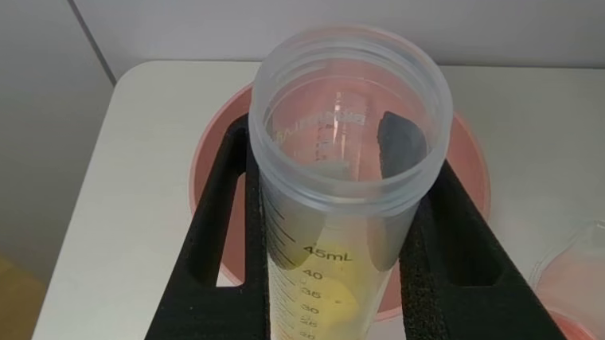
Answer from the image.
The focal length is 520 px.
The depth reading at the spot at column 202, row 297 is 8 centimetres.
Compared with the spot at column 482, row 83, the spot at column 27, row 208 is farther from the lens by 31 centimetres.
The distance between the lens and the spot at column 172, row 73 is 40 centimetres.
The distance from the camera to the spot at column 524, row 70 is 38 centimetres.
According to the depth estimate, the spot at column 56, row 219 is 72 centimetres from the camera.
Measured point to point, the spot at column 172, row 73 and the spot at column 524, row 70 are 27 centimetres apart.
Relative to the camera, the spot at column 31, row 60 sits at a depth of 41 centimetres.
